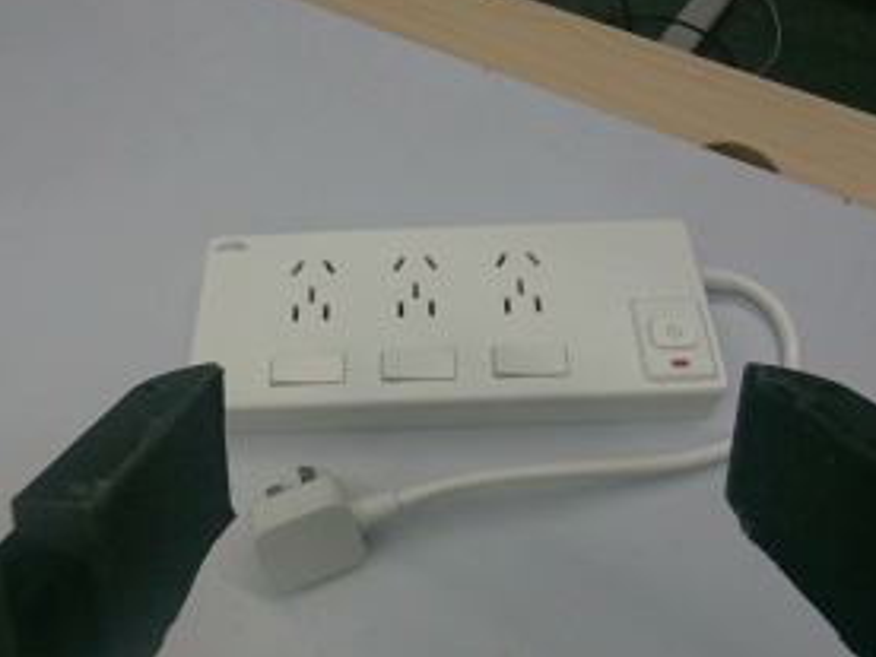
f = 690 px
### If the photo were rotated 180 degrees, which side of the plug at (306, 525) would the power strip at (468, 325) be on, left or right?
left

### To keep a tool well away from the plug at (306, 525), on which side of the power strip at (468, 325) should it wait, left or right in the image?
right

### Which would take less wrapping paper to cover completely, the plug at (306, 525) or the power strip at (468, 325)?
the plug

